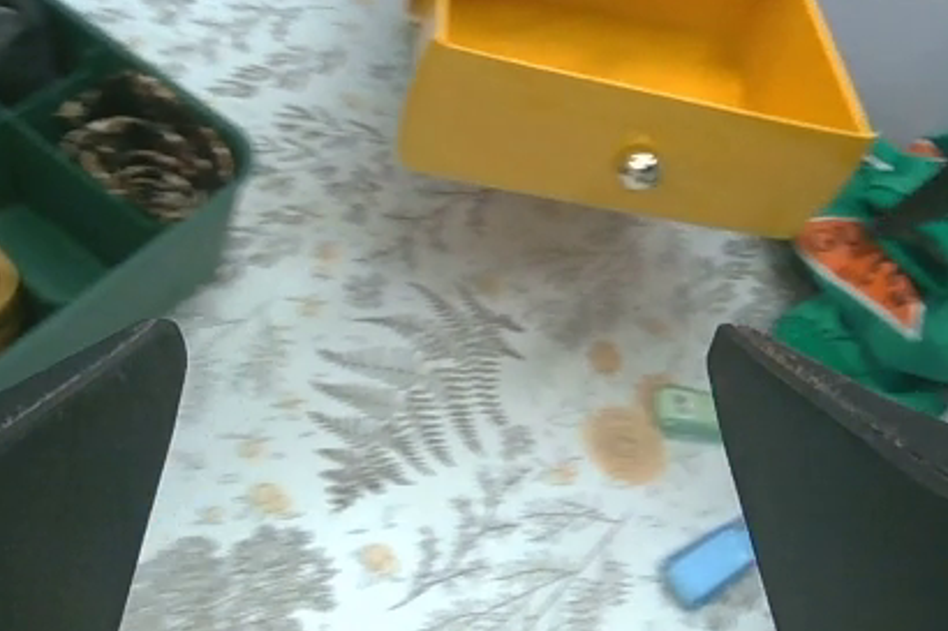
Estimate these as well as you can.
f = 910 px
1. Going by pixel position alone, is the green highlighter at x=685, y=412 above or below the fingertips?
below
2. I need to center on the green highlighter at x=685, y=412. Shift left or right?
right
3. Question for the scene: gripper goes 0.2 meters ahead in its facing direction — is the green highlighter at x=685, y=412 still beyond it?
no
